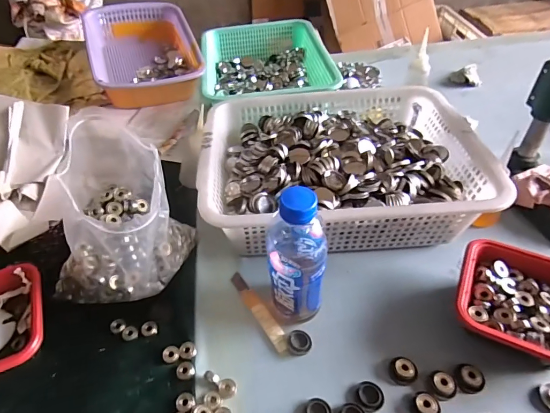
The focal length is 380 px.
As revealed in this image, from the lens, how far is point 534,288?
52.0 centimetres

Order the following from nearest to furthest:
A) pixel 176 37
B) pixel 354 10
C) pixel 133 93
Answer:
pixel 133 93 < pixel 176 37 < pixel 354 10

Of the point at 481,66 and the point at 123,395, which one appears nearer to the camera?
the point at 123,395

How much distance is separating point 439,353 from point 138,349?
0.388m

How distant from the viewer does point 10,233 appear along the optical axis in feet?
2.051

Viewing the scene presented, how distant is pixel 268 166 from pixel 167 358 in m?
0.322

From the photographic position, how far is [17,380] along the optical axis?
1.479 ft

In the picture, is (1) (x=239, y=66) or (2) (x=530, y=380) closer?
(2) (x=530, y=380)

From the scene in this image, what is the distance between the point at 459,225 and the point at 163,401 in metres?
0.465

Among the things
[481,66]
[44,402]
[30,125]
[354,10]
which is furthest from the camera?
[354,10]

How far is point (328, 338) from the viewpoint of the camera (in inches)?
19.83

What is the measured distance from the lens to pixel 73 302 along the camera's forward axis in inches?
21.07

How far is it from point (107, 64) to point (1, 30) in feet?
5.291

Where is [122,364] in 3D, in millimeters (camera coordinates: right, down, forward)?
(-200, 207, 477)

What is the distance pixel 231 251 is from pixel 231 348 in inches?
6.42

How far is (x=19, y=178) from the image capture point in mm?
727

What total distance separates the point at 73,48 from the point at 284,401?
95.0 cm

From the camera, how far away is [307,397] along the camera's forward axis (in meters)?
0.458

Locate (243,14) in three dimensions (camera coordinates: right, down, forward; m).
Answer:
(-0.183, -1.077, 2.113)

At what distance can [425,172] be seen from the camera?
609 millimetres

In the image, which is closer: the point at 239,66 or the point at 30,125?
the point at 30,125

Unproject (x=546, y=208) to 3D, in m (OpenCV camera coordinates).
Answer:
(0.422, 0.004, 0.632)

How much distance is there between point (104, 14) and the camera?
920 millimetres
